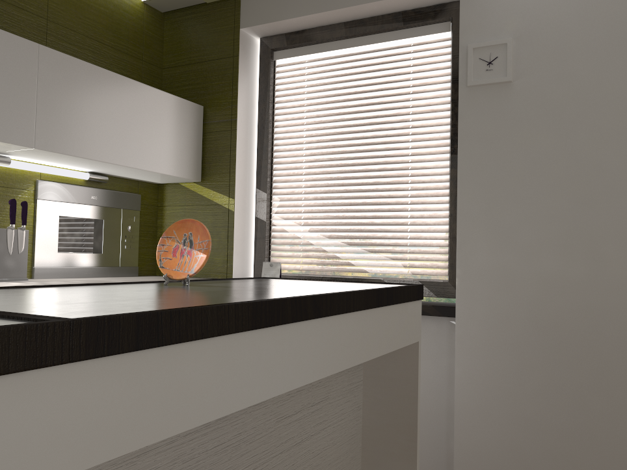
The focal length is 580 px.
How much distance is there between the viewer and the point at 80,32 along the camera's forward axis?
293 cm

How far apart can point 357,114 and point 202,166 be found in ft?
32.5

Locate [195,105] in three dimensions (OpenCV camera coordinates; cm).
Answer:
(-66, -72, 322)

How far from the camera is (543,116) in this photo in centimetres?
234

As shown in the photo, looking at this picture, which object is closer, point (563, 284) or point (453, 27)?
point (563, 284)

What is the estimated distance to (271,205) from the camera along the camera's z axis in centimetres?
329

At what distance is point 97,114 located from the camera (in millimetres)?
2609

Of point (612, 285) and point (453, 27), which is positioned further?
point (453, 27)

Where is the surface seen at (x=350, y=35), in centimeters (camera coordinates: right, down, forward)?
(20, -106, 306)

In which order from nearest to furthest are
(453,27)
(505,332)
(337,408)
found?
(337,408) < (505,332) < (453,27)

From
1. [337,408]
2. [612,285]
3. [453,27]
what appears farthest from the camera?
[453,27]

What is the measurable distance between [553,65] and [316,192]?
1.34 metres

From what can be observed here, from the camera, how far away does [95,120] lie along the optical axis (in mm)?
2602

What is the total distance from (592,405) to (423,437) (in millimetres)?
750

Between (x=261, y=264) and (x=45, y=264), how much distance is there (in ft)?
3.64

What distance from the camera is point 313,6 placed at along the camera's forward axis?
3.00 metres

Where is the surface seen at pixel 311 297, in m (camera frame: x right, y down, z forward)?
(0.00, 0.14, 1.28)

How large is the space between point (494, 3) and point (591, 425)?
175 cm

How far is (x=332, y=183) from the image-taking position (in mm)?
3125

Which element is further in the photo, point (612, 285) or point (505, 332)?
point (505, 332)

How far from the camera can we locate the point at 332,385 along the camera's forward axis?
1851 millimetres

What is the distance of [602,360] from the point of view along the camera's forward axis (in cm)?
220

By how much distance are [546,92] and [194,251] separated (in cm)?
159
